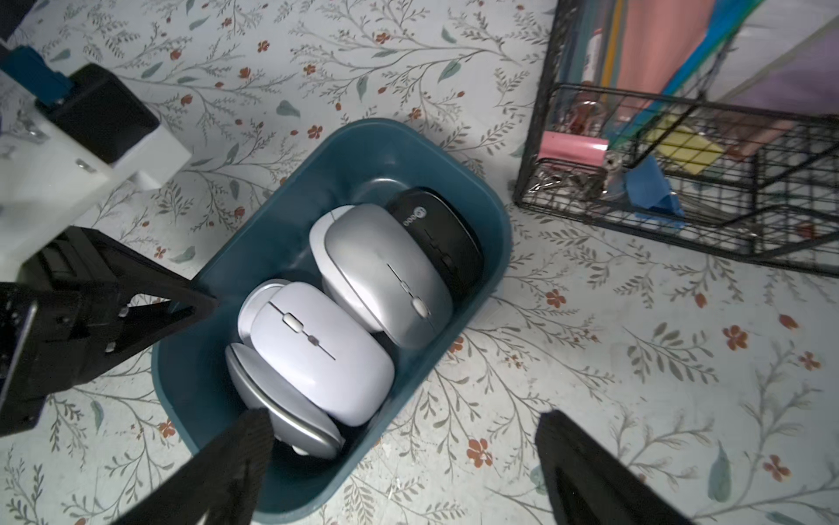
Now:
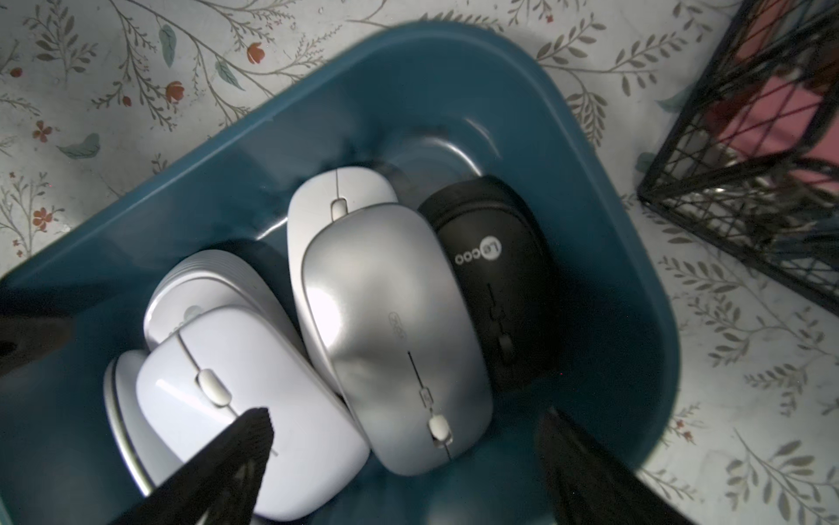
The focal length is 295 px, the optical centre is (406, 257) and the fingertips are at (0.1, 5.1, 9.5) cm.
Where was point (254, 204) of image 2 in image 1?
[287, 245]
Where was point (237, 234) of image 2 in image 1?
[281, 268]
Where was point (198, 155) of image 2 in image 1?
[254, 216]
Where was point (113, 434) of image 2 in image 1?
[237, 379]
